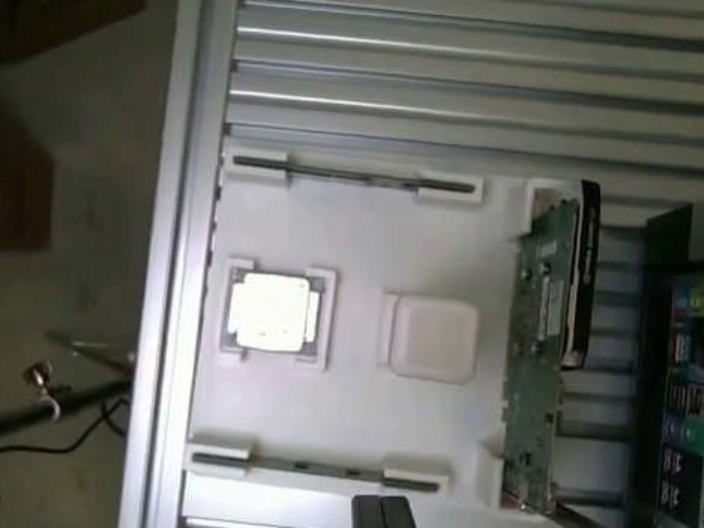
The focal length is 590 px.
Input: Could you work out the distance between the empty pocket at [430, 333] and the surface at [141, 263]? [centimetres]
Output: approximately 111.4 cm
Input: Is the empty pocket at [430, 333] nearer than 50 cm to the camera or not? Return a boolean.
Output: true
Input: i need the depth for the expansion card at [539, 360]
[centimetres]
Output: approximately 28.8 cm
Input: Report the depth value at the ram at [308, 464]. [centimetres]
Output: approximately 33.1 cm
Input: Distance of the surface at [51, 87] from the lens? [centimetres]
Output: approximately 126.8 cm
